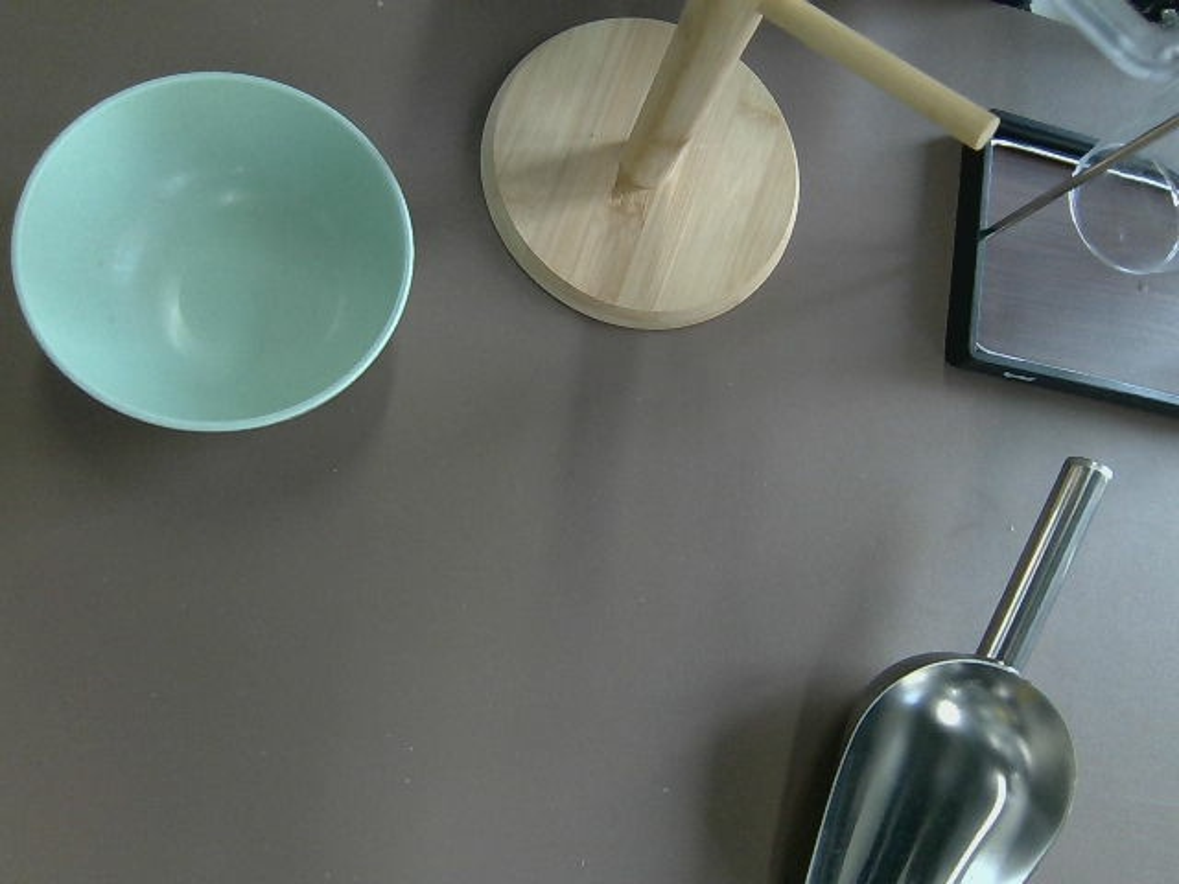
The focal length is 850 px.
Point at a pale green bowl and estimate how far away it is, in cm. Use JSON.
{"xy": [214, 240], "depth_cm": 34.8}
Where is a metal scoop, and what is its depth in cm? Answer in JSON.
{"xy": [951, 792], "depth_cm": 35.2}
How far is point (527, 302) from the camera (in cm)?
38.0
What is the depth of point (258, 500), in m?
0.344
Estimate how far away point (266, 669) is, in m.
0.334
